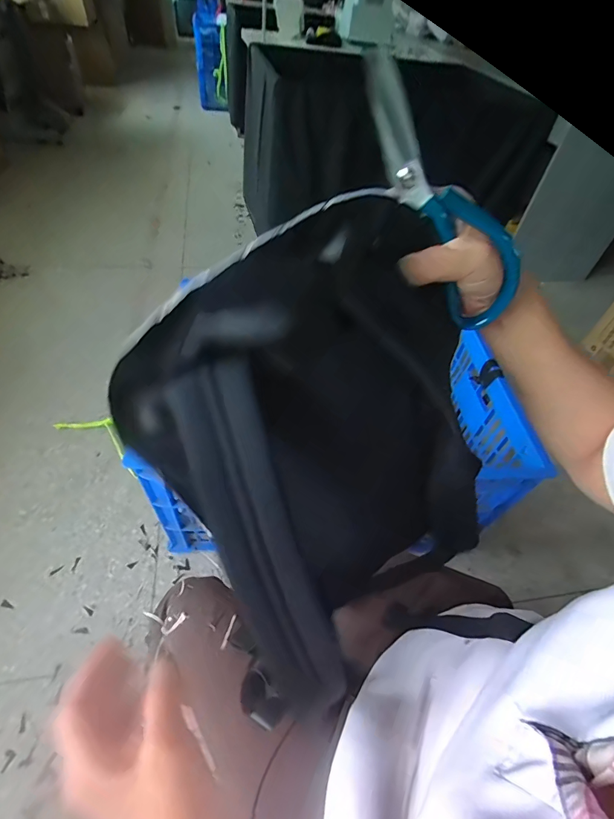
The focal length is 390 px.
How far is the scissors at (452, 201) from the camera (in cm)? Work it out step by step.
Opposite edges: (372, 50), (497, 319)
Physical size parallel to the image plane ≈ 19.1 cm
Size in pixels = sqrt((497 - 372)^2 + (319 - 50)^2) = 297 px
Depth = focal length * physical size / size in pixels = 390 * 19.1 / 297 = 25.1 cm
